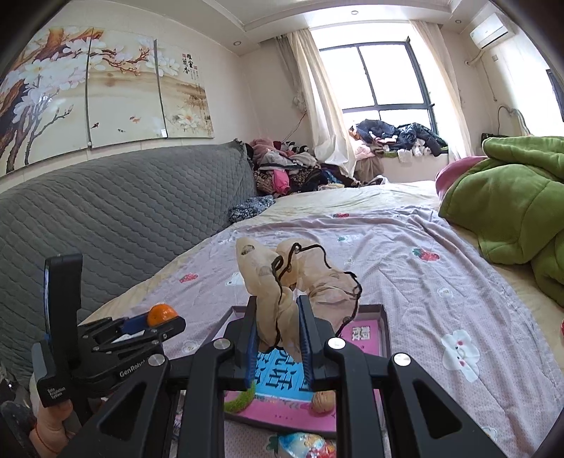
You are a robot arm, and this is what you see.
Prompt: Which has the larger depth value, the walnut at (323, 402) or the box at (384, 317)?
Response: The box.

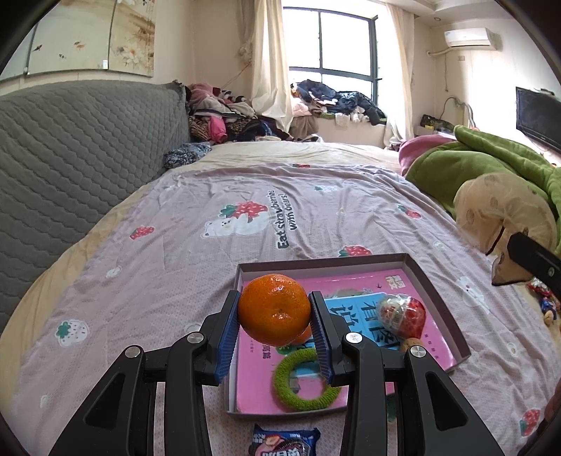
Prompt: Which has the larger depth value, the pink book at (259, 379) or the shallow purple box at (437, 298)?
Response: The shallow purple box.

